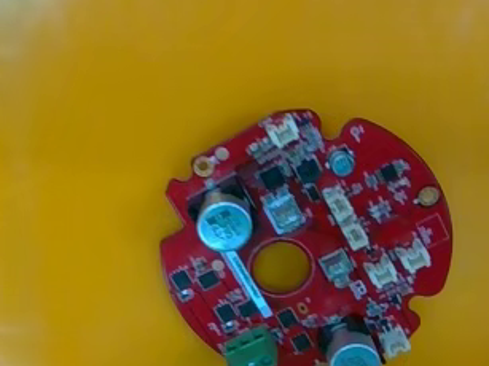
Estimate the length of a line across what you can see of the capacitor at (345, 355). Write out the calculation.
Physical size ≈ 1.5 cm
Edges: (328, 360), (375, 348)
Size in pixels = √((375 - 328)² + (360 - 348)²) = 49 px
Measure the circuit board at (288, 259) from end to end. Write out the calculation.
Physical size ≈ 9.0 cm
Edges: (184, 318), (435, 179)
Size in pixels = √((435 - 184)² + (318 - 179)²) = 287 px
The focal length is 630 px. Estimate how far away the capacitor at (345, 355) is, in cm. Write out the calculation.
Depth = focal length · physical size / size in pixels = 630 · 1.5 / 49 = 19.3 cm
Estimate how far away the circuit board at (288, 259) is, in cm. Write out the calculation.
Depth = focal length · physical size / size in pixels = 630 · 9.0 / 287 = 19.8 cm
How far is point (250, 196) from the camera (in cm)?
19.2
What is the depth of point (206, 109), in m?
0.193
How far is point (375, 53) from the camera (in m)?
0.190
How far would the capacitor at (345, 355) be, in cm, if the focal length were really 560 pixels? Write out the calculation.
Depth = focal length · physical size / size in pixels = 560 · 1.5 / 49 = 17.1 cm
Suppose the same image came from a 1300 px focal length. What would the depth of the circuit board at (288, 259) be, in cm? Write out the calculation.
Depth = focal length · physical size / size in pixels = 1300 · 9.0 / 287 = 40.8 cm
